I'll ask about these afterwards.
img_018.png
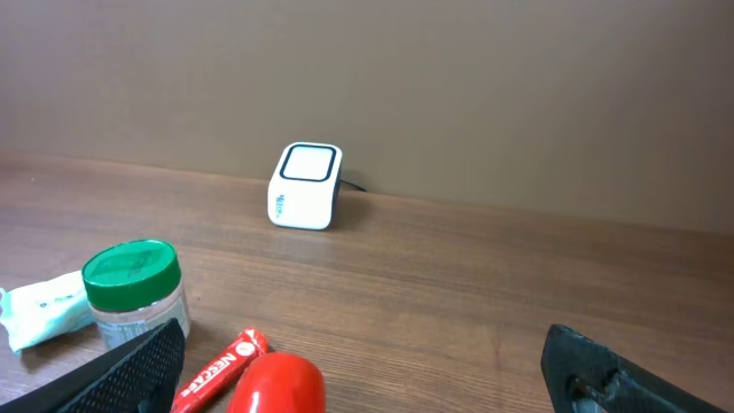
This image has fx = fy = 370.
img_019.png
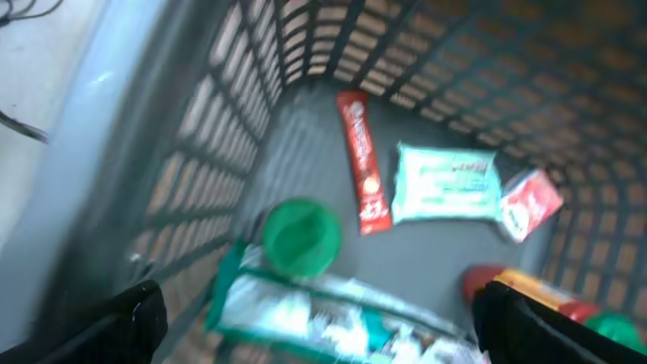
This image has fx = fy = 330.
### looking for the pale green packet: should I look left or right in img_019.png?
right

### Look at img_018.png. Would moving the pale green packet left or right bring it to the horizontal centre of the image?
right

